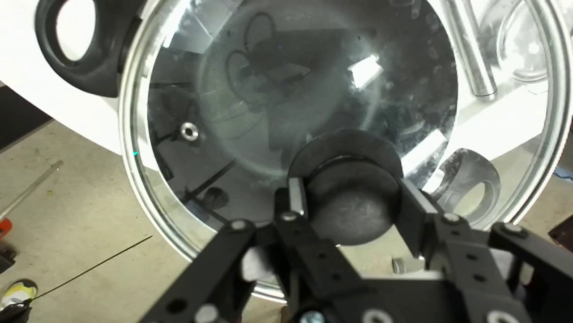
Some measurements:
### distance from camera to the spot at (516, 43)?
approximately 0.329 metres

### distance from camera to the spot at (103, 284)?
approximately 1.333 metres

### distance from camera to the spot at (210, 253)?
approximately 0.104 metres

### distance from camera to the spot at (68, 186)?
approximately 1.127 metres

### distance from camera to the spot at (472, 264)?
approximately 0.093 metres

### distance from camera to the spot at (135, 109)?
approximately 0.201 metres

